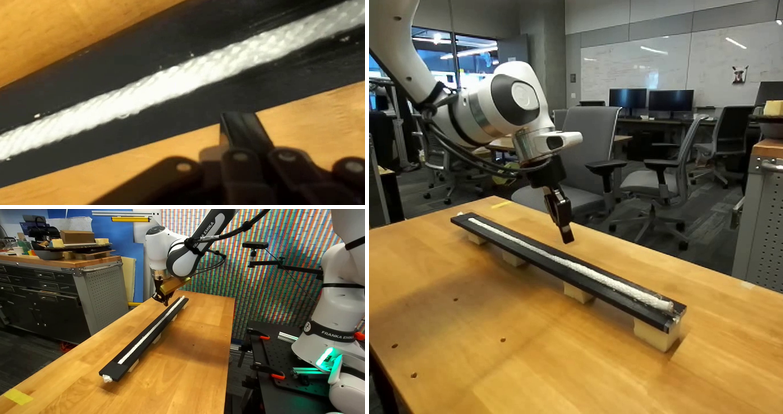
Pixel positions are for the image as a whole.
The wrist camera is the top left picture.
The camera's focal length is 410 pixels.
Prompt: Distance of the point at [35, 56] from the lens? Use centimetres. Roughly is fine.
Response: 30

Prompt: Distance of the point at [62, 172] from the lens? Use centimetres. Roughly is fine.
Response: 37

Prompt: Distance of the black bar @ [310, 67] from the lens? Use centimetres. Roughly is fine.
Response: 20

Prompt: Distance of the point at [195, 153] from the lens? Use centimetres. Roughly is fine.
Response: 32

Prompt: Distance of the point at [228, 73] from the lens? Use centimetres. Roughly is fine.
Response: 21

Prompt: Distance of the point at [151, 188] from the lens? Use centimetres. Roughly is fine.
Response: 11

